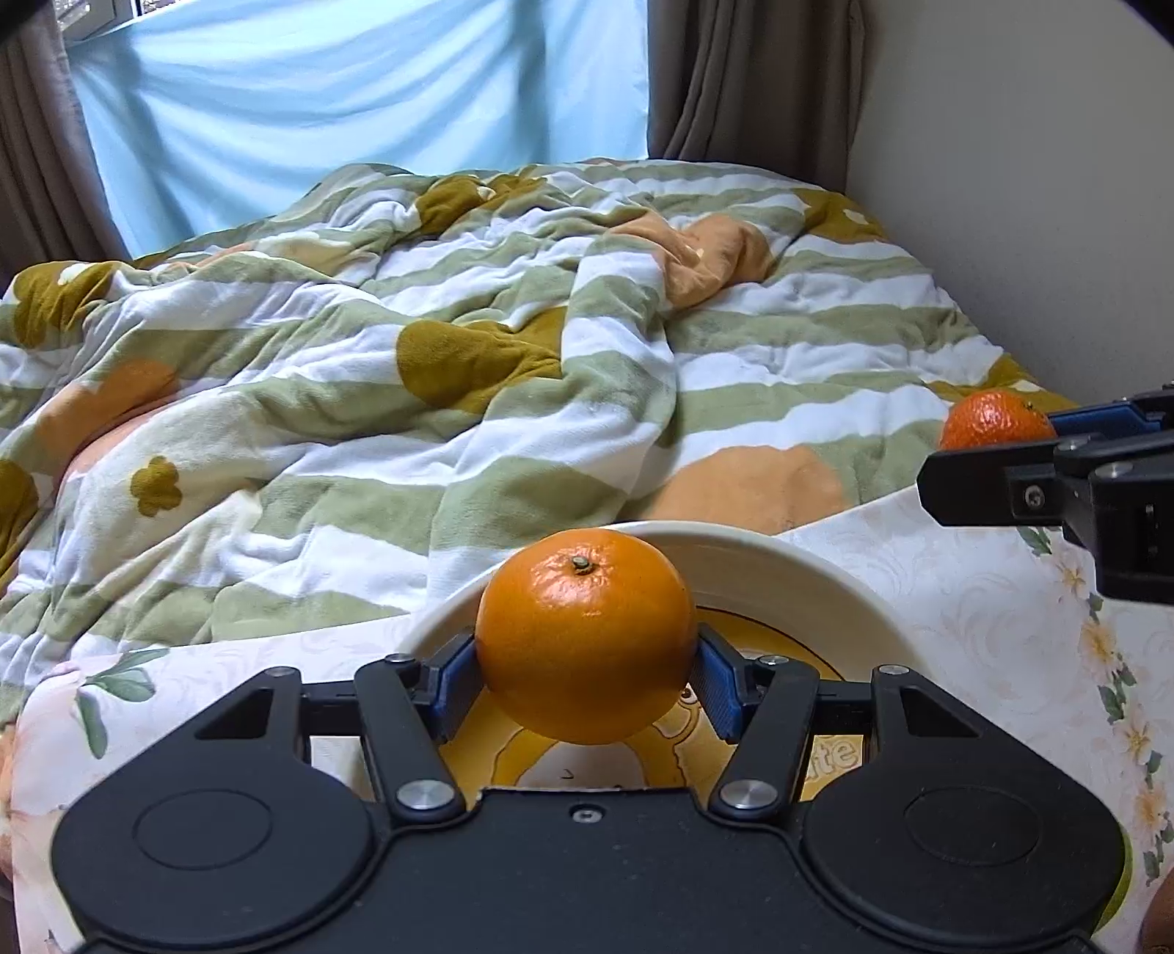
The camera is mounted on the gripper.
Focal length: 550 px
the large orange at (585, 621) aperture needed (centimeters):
5.1
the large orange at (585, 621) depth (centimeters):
11.4
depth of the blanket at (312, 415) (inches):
19.2
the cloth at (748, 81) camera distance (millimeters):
847
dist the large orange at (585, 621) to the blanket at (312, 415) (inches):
18.8
